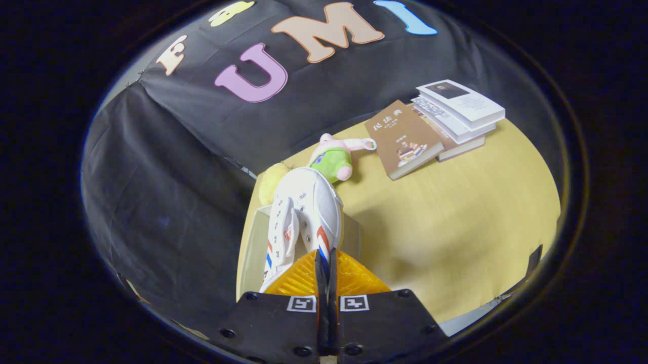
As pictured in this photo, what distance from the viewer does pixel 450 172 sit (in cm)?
33.2

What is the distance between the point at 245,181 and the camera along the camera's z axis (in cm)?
94.4

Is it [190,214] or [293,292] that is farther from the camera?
[190,214]

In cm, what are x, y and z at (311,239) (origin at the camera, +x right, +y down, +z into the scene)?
(-1.6, 5.5, 14.9)

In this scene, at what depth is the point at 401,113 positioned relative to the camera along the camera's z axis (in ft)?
1.441

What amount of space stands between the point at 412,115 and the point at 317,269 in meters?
0.504

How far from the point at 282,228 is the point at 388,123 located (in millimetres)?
487

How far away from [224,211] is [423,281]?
3.015 ft

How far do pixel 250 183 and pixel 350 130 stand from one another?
712mm

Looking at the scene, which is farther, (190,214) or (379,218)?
(190,214)

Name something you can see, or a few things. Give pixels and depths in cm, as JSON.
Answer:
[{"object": "open storage box", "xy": [253, 242], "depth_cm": 33.8}, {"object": "plush toy", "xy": [331, 154], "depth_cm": 43.7}, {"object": "white shoe", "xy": [303, 218], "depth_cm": 16.2}]

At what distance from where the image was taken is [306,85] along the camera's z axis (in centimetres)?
56.8

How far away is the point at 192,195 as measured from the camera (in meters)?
0.624

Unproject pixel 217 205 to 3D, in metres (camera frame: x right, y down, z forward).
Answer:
(-0.585, 0.104, 0.740)

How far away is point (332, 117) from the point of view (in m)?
0.712

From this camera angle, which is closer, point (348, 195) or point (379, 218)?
point (379, 218)

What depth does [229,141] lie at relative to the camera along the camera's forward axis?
2.535 ft

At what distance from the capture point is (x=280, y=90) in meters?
0.579
